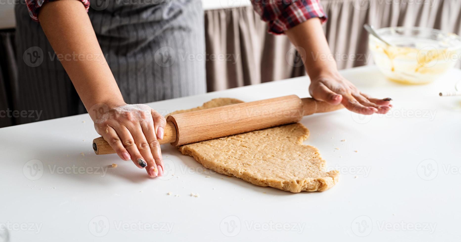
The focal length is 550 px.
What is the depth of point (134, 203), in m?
0.720
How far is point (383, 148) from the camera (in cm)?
84.7
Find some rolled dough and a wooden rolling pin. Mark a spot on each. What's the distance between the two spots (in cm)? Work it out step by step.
Rolled dough: pixel (265, 156), depth ≈ 81.3 cm
Wooden rolling pin: pixel (231, 121), depth ≈ 85.6 cm
Gap across the image ≈ 7.3 cm
Depth gap = 85.6 - 81.3 = 4.3 cm
Distance = √(gap across the image² + depth gap²) = √(7.3² + 4.3²) = 8.5 cm
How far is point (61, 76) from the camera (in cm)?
108.6
